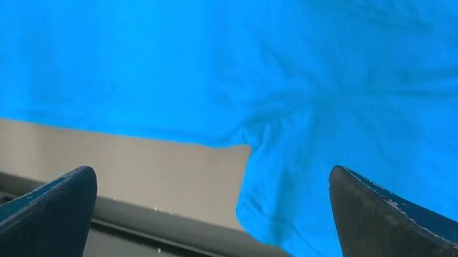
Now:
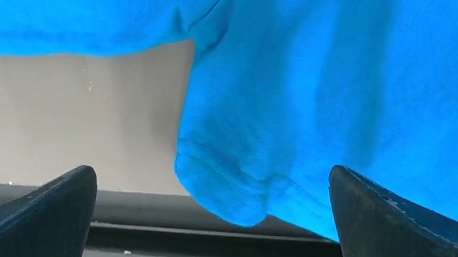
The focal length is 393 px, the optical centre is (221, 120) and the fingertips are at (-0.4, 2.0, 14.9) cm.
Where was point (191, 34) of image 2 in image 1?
[248, 142]
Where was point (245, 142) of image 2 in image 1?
[265, 195]
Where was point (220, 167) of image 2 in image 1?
[254, 208]
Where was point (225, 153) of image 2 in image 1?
[258, 202]
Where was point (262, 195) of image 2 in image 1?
[272, 226]
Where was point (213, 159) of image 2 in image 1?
[252, 204]
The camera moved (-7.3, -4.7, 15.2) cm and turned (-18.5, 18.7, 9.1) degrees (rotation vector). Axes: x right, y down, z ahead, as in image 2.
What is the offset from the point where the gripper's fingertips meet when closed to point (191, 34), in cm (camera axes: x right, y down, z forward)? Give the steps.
Match in image 1: (248, 142)
Lens distortion: small
Without the rotation = (248, 142) rotated by (18.5, -18.7, -9.1) degrees = (108, 16)
Parallax in x = 108 − 191 = -83 px
Pixels from centre = 108 − 221 = -113 px
Depth = (focal length × move right − pixels from centre × move ahead) / parallax = (393 × (-7.3) − (-113) × 15.2) / (-83) = (-2868.9 − (-1717.6)) / (-83) = -1151.3 / (-83) = 13.9 cm
Right of the camera = (x − centre x) × depth / focal length = (191 − 221) × 13.9 / 393 = -1.1 cm
Down from the camera = (y − centre y) × depth / focal length = (34 − 120) × 13.9 / 393 = -3.0 cm
Offset = (right, down, depth) − fingertips = (-1.1, -3.0, 13.9) − (-0.4, 2.0, 14.9) = (-0.7, -5.0, -1.0) cm
Between the fingers? no
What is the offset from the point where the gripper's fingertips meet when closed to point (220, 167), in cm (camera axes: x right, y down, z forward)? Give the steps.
Match in image 1: (254, 208)
Lens distortion: small
Without the rotation = (254, 208) rotated by (18.5, -18.7, -9.1) degrees = (127, 84)
Parallax in x = 127 − 220 = -93 px
Pixels from centre = 127 − 221 = -94 px
Depth = (focal length × move right − pixels from centre × move ahead) / parallax = (393 × (-7.3) − (-94) × 15.2) / (-93) = (-2868.9 − (-1428.8)) / (-93) = -1440.1 / (-93) = 15.5 cm
Right of the camera = (x − centre x) × depth / focal length = (220 − 221) × 15.5 / 393 = 0.0 cm
Down from the camera = (y − centre y) × depth / focal length = (167 − 120) × 15.5 / 393 = 1.9 cm
Offset = (right, down, depth) − fingertips = (0.0, 1.9, 15.5) − (-0.4, 2.0, 14.9) = (0.4, -0.1, 0.6) cm
Between the fingers? maybe
